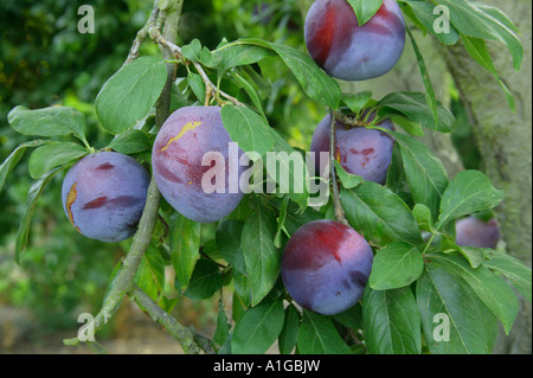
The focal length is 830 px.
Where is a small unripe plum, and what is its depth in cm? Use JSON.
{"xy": [197, 165], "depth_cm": 41.5}
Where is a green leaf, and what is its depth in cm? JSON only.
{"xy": [306, 72], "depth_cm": 45.7}
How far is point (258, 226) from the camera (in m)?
0.471
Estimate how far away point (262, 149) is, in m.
0.401
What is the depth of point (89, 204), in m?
0.468
